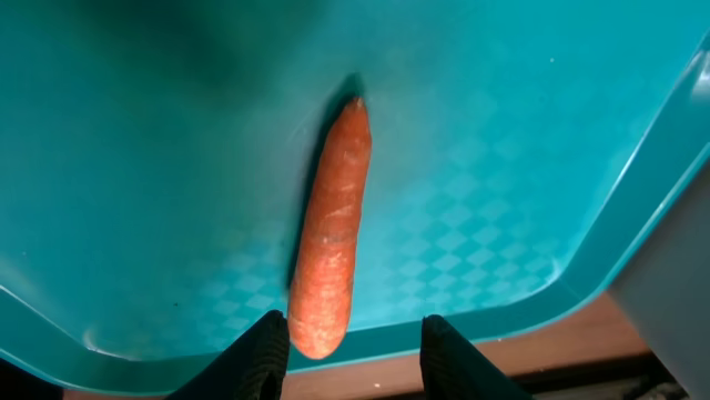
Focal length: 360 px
[request] Do you know how wide the carrot is? Tell me briefly.
[reply] Just about 1.9 cm.
[request] Tell me the distance from the camera to the carrot. Tell me briefly.
[reply] Estimated at 14.2 cm.
